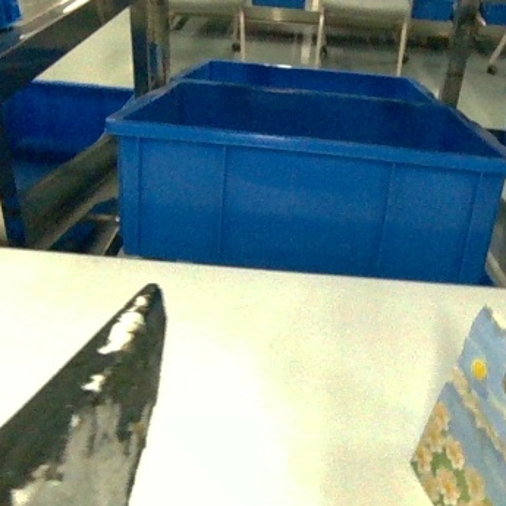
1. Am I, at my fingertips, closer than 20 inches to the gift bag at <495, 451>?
Yes.
